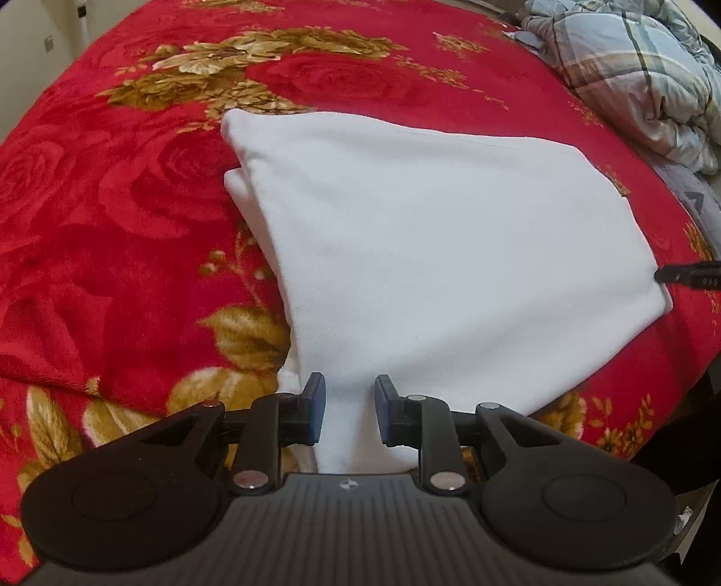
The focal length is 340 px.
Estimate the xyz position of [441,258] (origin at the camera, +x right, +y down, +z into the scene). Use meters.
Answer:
(0.060, -0.027, 0.213)

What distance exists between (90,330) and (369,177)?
0.215m

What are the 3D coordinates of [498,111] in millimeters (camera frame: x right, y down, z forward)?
(234, -299, 432)

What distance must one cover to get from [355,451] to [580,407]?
0.611 feet

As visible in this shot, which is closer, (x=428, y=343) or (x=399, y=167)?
(x=428, y=343)

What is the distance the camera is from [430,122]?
1.157 feet

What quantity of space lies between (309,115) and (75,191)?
217 millimetres

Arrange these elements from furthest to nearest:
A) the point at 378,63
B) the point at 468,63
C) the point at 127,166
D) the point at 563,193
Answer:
the point at 468,63, the point at 378,63, the point at 563,193, the point at 127,166

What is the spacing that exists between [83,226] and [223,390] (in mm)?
177

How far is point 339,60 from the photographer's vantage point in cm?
41.3

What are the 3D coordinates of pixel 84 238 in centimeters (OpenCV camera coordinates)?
(-20.2, -4.7, 19.2)

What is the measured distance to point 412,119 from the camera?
347 mm

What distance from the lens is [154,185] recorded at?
0.228 meters

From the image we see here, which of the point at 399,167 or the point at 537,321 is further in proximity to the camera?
the point at 399,167

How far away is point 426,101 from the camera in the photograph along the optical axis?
383 millimetres

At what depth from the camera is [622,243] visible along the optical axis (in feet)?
0.967

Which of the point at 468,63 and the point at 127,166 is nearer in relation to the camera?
the point at 127,166

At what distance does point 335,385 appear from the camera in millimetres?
161

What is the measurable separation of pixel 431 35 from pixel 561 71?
54.1 centimetres

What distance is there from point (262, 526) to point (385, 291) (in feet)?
0.501

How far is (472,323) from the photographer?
0.196 m

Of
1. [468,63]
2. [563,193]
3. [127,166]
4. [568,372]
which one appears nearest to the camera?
[568,372]

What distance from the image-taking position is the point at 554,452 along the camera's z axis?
64 millimetres
